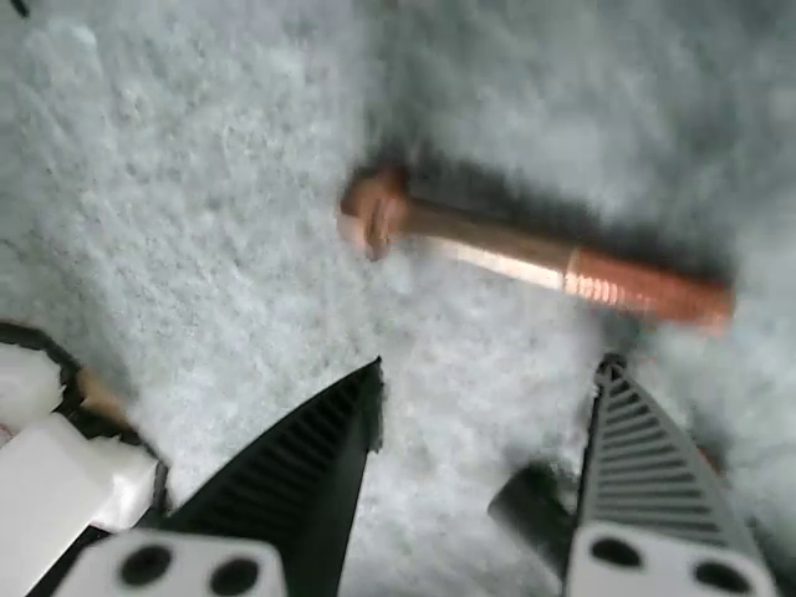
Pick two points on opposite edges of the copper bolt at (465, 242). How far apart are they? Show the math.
Actual size ≈ 7.7 cm
Opposite edges: (344, 198), (690, 324)
Size in the image = √((690 − 344)² + (324 − 198)²) = 368 px
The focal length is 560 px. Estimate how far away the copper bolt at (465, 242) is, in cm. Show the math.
Depth = focal length × actual size / size in the image = 560 × 7.7 / 368 = 11.7 cm
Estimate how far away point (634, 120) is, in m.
0.10
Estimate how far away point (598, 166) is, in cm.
10.3
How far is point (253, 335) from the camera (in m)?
0.17
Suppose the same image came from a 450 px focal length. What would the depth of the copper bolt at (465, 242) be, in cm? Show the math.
Depth = focal length × actual size / size in the image = 450 × 7.7 / 368 = 9.4 cm
